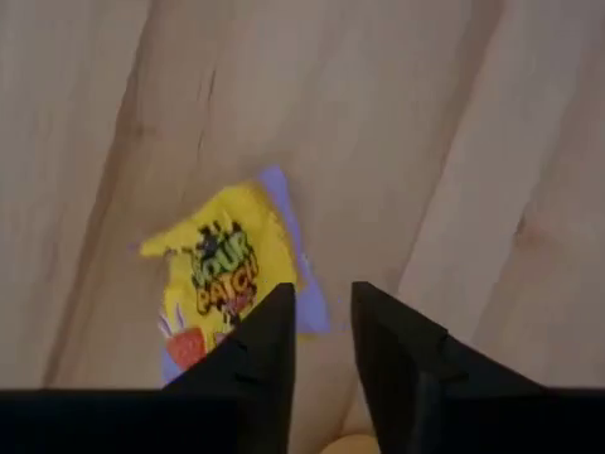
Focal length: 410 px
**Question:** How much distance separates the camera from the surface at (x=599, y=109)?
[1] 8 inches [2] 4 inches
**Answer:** [1]

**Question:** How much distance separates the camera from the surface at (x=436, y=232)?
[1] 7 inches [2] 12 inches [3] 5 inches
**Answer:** [1]

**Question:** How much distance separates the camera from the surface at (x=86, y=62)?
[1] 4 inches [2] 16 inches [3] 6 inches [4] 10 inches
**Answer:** [3]

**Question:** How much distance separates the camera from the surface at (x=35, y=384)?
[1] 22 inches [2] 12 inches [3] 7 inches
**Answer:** [3]

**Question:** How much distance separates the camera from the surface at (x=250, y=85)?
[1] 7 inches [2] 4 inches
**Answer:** [1]

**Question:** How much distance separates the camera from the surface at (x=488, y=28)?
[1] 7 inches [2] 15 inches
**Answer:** [1]

